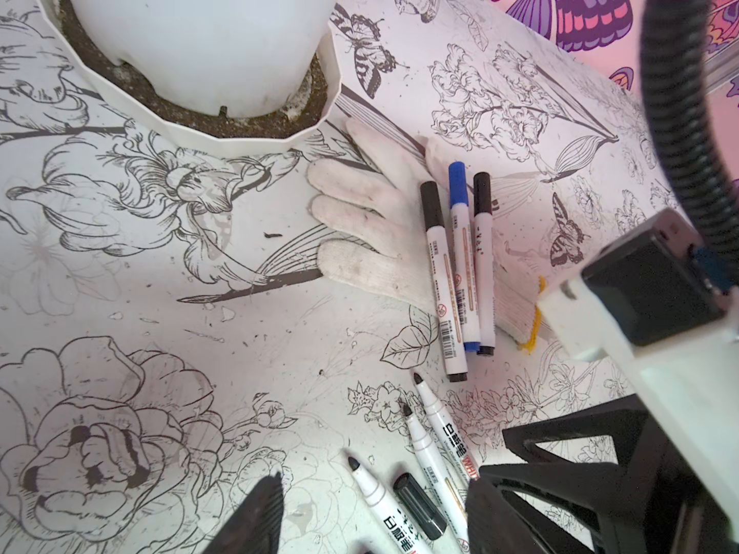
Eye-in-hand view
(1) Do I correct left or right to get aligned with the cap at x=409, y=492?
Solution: Right
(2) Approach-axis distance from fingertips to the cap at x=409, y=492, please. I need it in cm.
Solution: Around 6.6 centimetres
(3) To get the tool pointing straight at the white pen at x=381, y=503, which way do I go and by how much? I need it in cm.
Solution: 0.2 centimetres right, 8.6 centimetres down
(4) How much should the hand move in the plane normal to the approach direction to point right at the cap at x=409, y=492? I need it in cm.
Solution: 1.8 centimetres right, 9.0 centimetres down
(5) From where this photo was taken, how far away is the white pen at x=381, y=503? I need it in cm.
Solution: Around 18.5 centimetres
